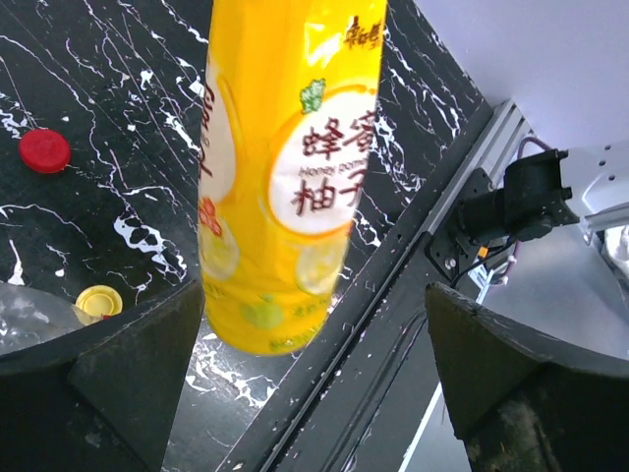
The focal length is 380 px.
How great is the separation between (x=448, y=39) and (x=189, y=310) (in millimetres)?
707

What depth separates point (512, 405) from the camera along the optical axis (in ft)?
0.28

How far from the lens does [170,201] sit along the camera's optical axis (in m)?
0.34

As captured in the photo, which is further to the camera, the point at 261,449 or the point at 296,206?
the point at 261,449

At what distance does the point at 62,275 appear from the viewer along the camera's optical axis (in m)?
0.28

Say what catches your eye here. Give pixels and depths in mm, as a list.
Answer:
- yellow cap (99, 300): 290 mm
- red cap (45, 149): 287 mm
- bottle (286, 167): 121 mm

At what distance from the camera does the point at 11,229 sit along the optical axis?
0.899ft

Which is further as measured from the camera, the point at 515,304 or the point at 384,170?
the point at 515,304

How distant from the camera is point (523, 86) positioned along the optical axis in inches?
26.85

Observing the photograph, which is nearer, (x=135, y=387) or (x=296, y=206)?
(x=135, y=387)

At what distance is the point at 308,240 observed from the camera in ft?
0.47

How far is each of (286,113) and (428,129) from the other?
19.54 inches

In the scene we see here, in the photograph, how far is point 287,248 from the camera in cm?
14.2

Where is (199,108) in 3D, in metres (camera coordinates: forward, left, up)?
(0.372, 0.114, 0.128)

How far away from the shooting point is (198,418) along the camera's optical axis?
1.021 ft

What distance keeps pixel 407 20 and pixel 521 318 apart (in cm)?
48.8

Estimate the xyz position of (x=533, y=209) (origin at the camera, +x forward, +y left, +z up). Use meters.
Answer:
(0.422, -0.241, 0.033)

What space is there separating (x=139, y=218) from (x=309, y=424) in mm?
242
